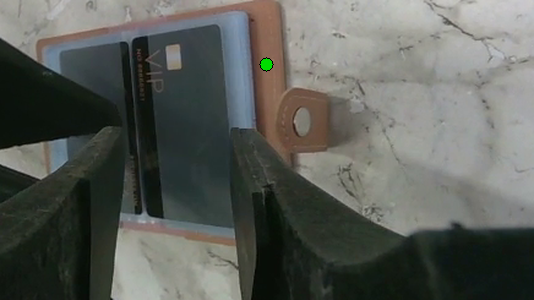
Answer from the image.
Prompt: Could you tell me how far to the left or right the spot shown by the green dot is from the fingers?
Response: Right by 3.4 centimeters.

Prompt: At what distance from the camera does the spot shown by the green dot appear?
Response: Roughly 21.9 centimeters.

